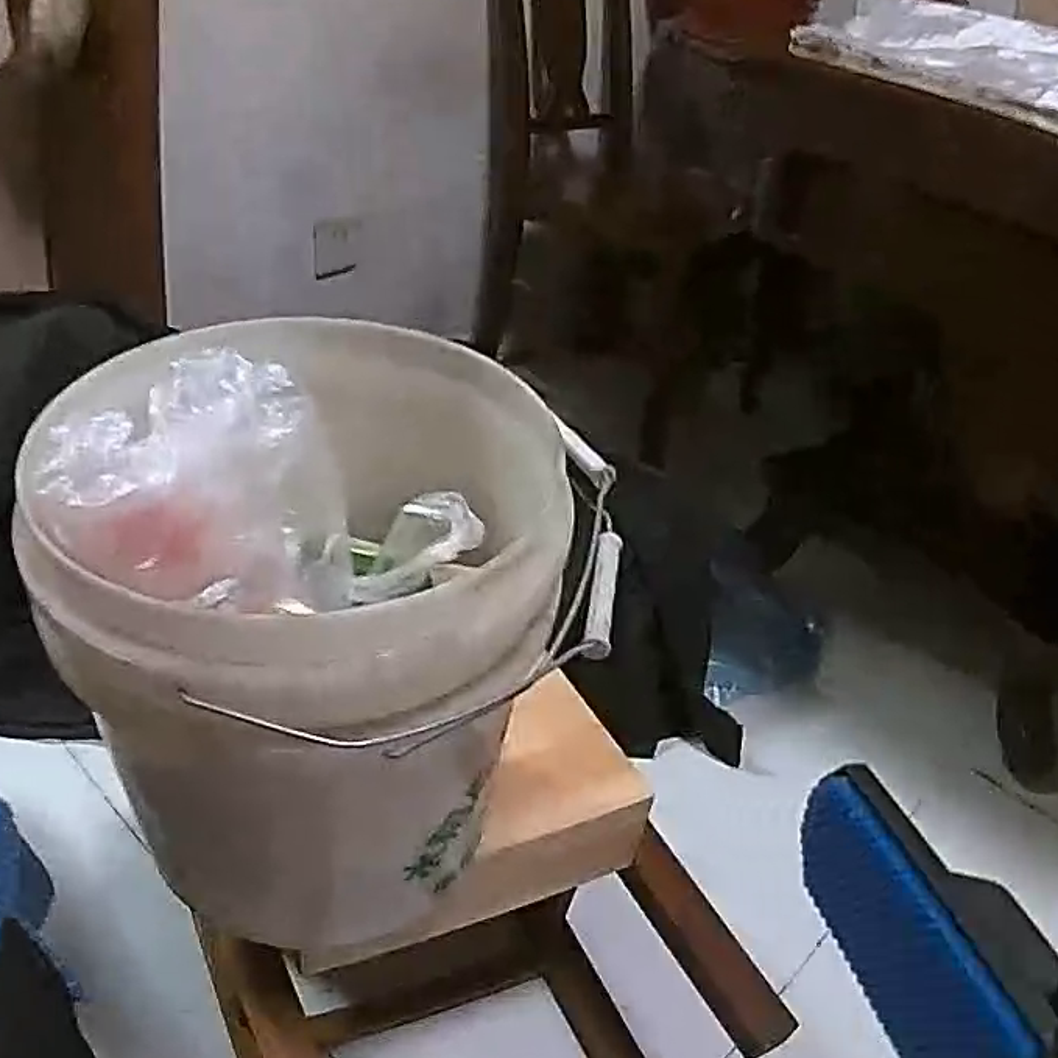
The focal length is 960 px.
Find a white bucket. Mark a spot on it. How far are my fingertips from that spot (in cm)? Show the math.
Where the fingertips would meet: pixel (424, 788), depth ≈ 12.9 cm
White bucket: pixel (295, 843), depth ≈ 39.7 cm
Ahead = object depth − fingertip depth = 39.7 − 12.9 = 26.8 cm
Right of the fingertips ≈ -5.4 cm
Down from the fingertips ≈ 10.2 cm
Distance = √(ahead² + right² + down²) = √(26.8² + (-5.4)² + 10.2²) = 29.2 cm
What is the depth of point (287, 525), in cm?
40.3
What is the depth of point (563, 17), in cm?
149.3
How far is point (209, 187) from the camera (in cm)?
124.1
